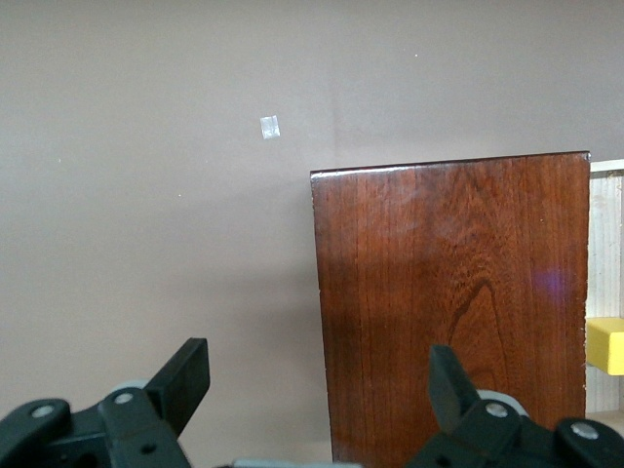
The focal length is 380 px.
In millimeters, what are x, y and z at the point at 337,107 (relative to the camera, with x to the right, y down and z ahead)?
(33, -186, 538)

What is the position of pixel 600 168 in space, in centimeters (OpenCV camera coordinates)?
(30.2, -7.4, 39.6)

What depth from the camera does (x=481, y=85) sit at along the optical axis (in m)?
0.53

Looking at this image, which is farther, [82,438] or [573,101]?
[573,101]

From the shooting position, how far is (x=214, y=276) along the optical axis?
1.883 ft

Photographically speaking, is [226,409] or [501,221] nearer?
[501,221]

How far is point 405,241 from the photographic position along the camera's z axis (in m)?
0.35

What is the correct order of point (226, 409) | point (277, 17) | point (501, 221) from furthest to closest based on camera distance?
point (226, 409) > point (277, 17) > point (501, 221)

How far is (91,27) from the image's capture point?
52.9 cm

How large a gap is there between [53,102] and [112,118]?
8.9 centimetres

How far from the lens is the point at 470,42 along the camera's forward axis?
1.718 feet

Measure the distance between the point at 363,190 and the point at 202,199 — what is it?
0.30 m

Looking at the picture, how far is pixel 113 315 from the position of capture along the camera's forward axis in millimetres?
585

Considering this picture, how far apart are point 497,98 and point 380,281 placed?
1.171 ft

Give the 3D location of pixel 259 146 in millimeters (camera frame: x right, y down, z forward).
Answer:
(-80, -133, 547)

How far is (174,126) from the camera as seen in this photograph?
545 millimetres

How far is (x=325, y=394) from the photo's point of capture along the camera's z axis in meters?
0.60

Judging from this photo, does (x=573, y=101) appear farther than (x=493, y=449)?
Yes

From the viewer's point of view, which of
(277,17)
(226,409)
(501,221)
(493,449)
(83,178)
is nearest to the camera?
(493,449)

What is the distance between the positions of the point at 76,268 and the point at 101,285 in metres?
0.05

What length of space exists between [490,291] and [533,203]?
0.09 meters

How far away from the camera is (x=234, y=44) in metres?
0.53

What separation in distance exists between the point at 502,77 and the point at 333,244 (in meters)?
0.38
